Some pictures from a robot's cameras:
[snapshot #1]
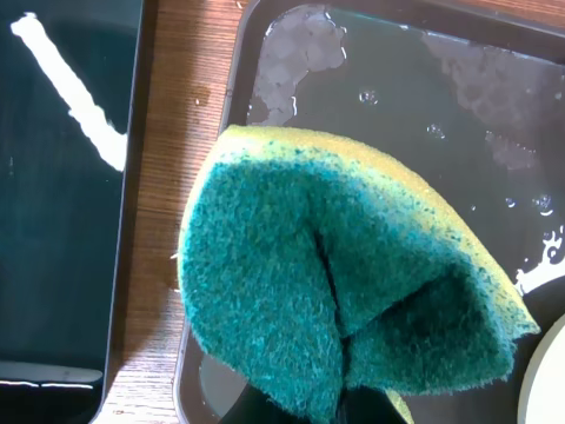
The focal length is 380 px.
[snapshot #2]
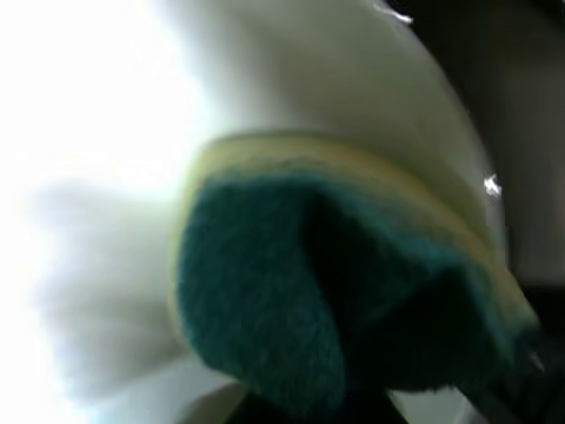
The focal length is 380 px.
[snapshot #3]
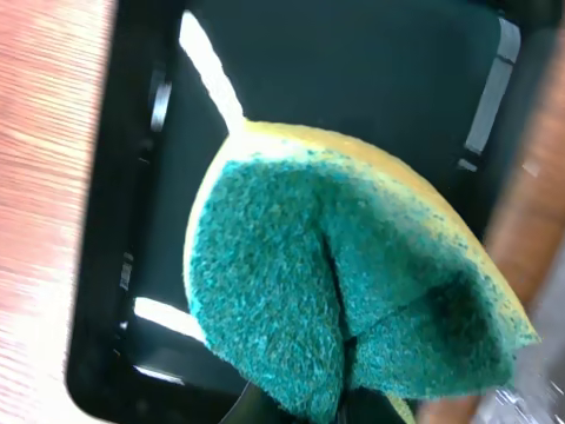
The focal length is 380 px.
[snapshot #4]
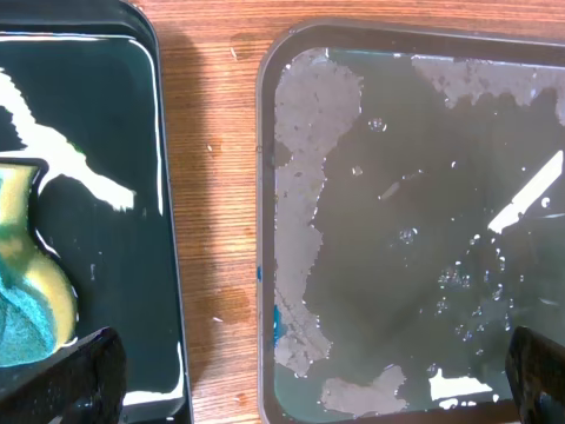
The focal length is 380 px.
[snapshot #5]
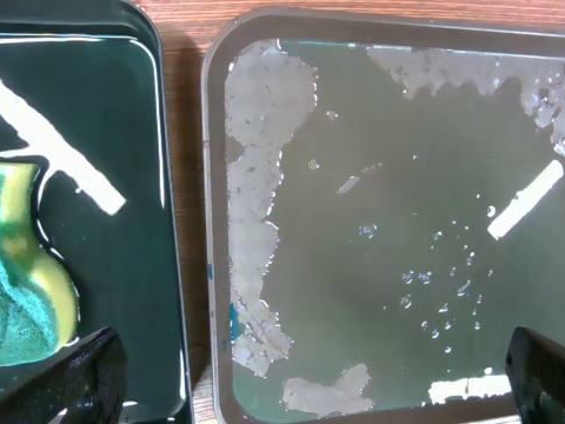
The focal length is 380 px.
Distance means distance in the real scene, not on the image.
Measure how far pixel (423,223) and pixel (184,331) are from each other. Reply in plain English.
I'd say 18.1cm.
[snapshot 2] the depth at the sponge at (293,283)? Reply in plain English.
About 7.9cm.
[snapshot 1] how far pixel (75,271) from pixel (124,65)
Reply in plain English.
Just about 12.5cm.
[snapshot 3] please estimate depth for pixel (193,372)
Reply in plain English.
That's 24.7cm.
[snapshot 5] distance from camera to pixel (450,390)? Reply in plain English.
Somewhere near 29.3cm.
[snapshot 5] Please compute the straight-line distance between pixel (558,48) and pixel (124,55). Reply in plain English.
Close to 30.1cm.
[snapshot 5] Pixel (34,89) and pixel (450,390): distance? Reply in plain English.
The distance is about 35.6cm.
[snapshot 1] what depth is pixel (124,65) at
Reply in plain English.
Somewhere near 23.2cm.
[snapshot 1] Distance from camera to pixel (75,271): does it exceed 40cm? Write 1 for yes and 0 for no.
0
